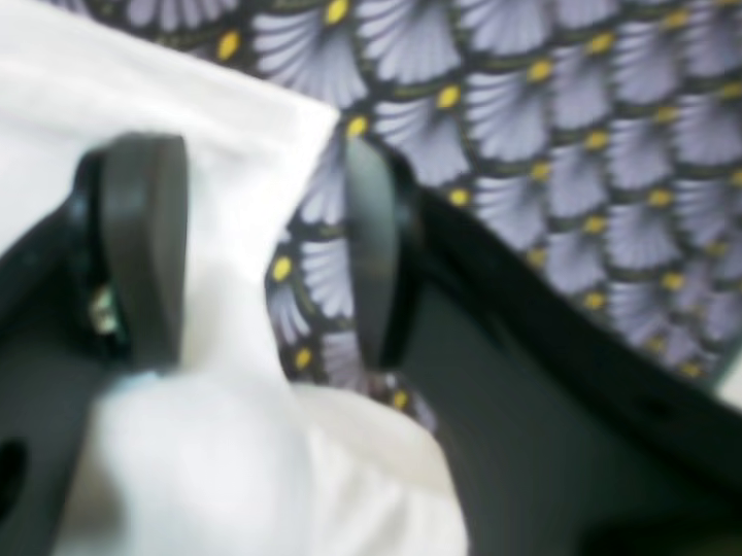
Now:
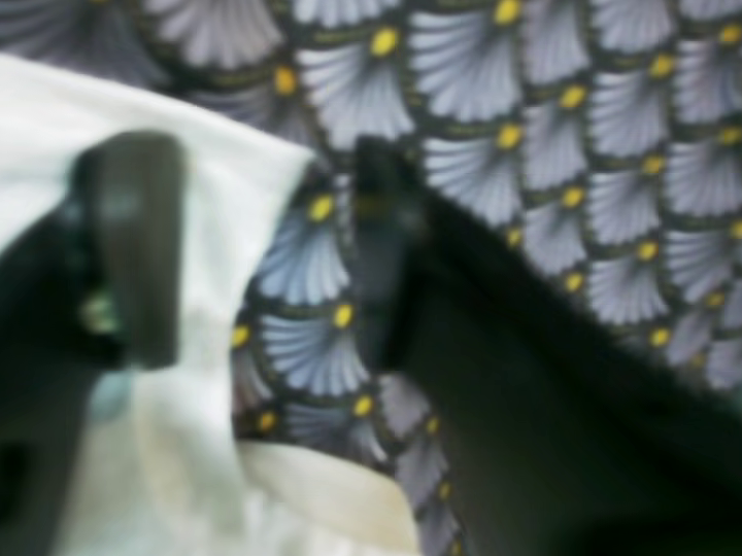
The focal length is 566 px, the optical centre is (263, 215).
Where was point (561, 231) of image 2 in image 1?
[587, 169]
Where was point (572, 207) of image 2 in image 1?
[597, 147]
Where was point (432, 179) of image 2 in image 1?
[480, 108]
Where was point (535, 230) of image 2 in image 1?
[565, 166]
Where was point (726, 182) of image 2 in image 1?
[727, 134]
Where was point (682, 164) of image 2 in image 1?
[691, 113]
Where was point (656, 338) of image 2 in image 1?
[666, 282]
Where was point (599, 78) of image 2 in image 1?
[624, 26]
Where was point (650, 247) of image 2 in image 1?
[663, 192]
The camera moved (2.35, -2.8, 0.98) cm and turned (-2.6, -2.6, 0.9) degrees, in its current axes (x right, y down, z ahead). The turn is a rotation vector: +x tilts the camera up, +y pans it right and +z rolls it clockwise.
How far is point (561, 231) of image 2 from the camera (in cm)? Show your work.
In image 1: (587, 169)
Lens distortion: small
Without the rotation = (587, 169) rotated by (2.6, 2.6, -0.9) degrees = (623, 136)
Parallax in y = 136 - 231 = -95 px
Pixels from centre = 136 - 215 = -79 px
Depth = (focal length · move down - pixels from centre · move ahead) / parallax = (566 · (-2.8) - (-79) · 0.98) / (-95) = (-1584.8 - (-77.42)) / (-95) = -1507.38 / (-95) = 15.9 cm
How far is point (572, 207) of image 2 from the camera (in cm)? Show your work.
In image 1: (597, 147)
Lens distortion: small
Without the rotation = (597, 147) rotated by (2.6, 2.6, -0.9) degrees = (634, 113)
Parallax in y = 113 - 207 = -94 px
Pixels from centre = 113 - 215 = -102 px
Depth = (focal length · move down - pixels from centre · move ahead) / parallax = (566 · (-2.8) - (-102) · 0.98) / (-94) = (-1584.8 - (-99.96)) / (-94) = -1484.84 / (-94) = 15.8 cm
